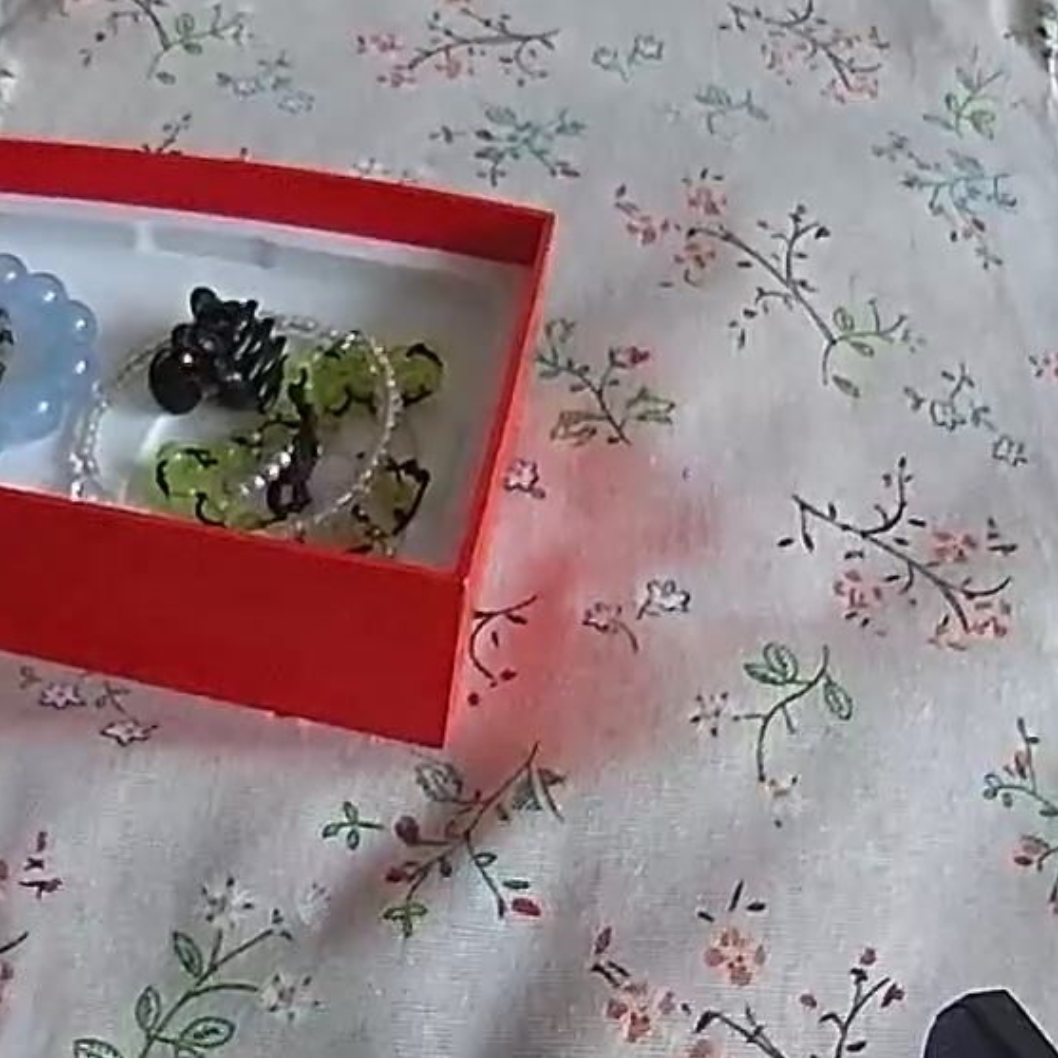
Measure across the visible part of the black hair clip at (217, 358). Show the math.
Real span: about 2.4 cm
Opposite edges: (161, 343), (281, 375)
Span in pixels = sqrt((281 - 161)^2 + (375 - 343)^2) = 124 px
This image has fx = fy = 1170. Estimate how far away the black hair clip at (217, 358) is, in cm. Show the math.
Distance = focal length * real span / span in pixels = 1170 * 2.4 / 124 = 22.6 cm
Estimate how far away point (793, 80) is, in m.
0.327
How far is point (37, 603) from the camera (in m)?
0.208
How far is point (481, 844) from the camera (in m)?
0.207
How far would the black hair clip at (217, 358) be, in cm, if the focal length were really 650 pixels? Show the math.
Distance = focal length * real span / span in pixels = 650 * 2.4 / 124 = 12.6 cm
